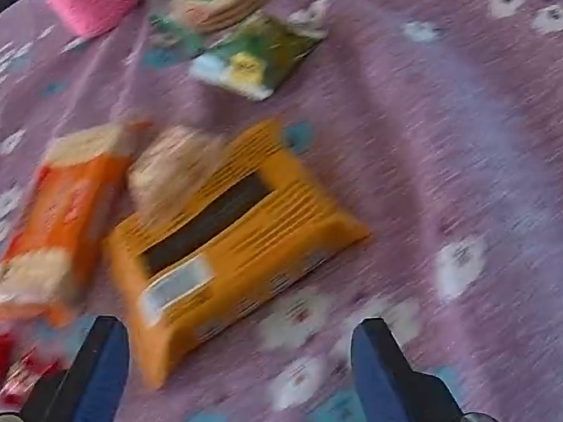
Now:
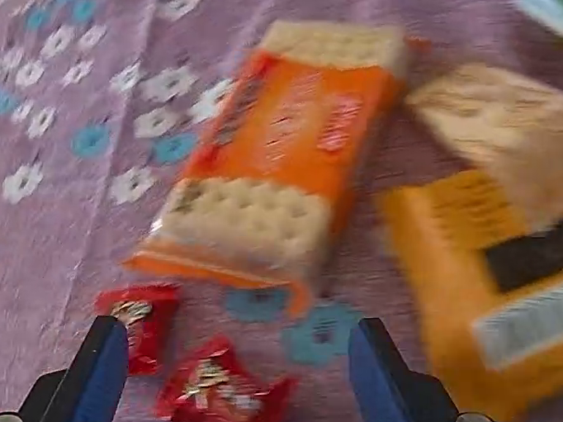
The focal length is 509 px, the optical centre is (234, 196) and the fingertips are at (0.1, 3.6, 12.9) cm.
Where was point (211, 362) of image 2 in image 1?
[19, 365]
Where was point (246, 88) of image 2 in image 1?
[33, 194]
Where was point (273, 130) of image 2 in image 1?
[45, 216]
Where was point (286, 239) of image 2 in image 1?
[45, 281]
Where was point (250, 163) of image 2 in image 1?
[33, 241]
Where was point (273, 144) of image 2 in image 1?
[44, 225]
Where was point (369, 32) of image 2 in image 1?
[104, 129]
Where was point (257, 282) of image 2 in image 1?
[38, 311]
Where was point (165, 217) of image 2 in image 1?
out of view
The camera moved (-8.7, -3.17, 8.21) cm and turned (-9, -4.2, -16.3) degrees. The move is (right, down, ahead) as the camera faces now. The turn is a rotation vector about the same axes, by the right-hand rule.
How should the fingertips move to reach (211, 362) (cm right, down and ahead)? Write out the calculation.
Same point in image 1: (19, 365)
Lens distortion: too large to triangulate
Depth ~ 13.7 cm
Right of the camera ~ -0.7 cm
Down from the camera ~ 4.6 cm
Offset = (right, down, depth) - fingertips = (-0.7, 4.6, 13.7) - (0.1, 3.6, 12.9) = (-0.8, 1.0, 0.8) cm
Is that point where the fingertips would close? maybe
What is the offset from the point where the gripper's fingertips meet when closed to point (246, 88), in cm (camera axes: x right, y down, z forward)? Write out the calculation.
Same point in image 1: (33, 194)
Lens distortion: too large to triangulate
Depth ~ 18.8 cm
Right of the camera = (x - centre x) * depth / focal length = (246 - 234) * 18.8 / 509 = 0.4 cm
Down from the camera = (y - centre y) * depth / focal length = (88 - 196) * 18.8 / 509 = -4.0 cm
Offset = (right, down, depth) - fingertips = (0.4, -4.0, 18.8) - (0.1, 3.6, 12.9) = (0.3, -7.6, 5.9) cm
Is that point where the fingertips would close? no
